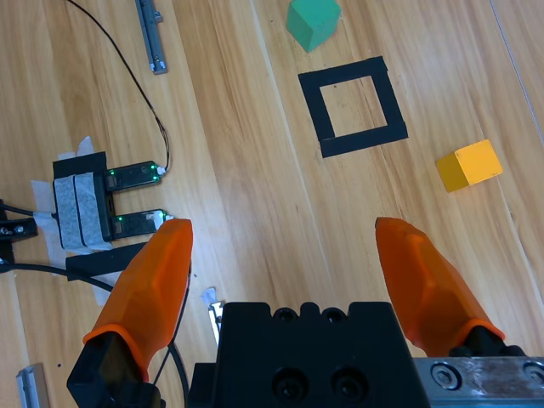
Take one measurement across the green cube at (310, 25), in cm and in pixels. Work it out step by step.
True size ≈ 5.5 cm
Endpoints: (286, 25), (336, 25)
Size in pixels = 336 − 286 = 50 px
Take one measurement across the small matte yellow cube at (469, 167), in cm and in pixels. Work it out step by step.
True size ≈ 3.8 cm
Endpoints: (462, 148), (475, 183)
Size in pixels = √((475 − 462)² + (183 − 148)²) = 37 px
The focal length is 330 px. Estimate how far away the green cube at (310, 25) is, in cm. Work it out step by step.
Depth = focal length × true size ÷ size in pixels = 330 × 5.5 ÷ 50 = 36.3 cm
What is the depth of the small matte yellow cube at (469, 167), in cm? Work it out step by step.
Depth = focal length × true size ÷ size in pixels = 330 × 3.8 ÷ 37 = 33.9 cm
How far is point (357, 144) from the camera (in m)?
0.37
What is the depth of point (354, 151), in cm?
37.1
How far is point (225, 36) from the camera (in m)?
0.38
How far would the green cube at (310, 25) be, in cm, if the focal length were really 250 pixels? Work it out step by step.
Depth = focal length × true size ÷ size in pixels = 250 × 5.5 ÷ 50 = 27.5 cm
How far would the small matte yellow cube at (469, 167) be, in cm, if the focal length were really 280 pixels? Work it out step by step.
Depth = focal length × true size ÷ size in pixels = 280 × 3.8 ÷ 37 = 28.8 cm
